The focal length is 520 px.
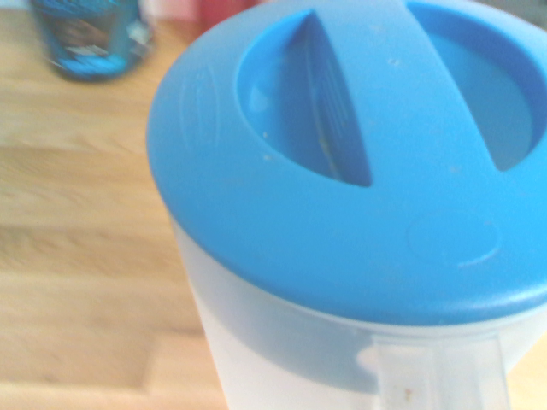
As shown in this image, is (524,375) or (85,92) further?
(85,92)

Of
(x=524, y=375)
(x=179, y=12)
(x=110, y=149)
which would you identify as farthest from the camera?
(x=179, y=12)

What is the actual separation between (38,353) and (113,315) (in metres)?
0.064

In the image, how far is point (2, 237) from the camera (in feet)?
1.603

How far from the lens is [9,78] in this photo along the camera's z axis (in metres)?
0.605

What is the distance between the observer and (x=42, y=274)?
46.8cm

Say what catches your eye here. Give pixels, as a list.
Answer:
- blue lid (359,171)

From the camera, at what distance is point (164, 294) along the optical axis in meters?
0.461

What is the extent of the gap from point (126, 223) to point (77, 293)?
78 millimetres

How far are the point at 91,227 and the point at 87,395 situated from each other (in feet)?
0.508

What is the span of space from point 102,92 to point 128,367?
1.043 ft

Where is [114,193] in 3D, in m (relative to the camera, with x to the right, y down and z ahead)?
(-0.159, -0.007, 0.518)

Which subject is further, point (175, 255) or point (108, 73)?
point (108, 73)

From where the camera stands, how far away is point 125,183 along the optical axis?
52.5 centimetres

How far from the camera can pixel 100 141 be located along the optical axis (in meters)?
0.554

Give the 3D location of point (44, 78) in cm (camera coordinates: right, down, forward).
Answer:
(-26.5, -14.1, 60.3)

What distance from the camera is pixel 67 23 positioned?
52.9 cm

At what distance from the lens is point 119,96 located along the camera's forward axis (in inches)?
23.27
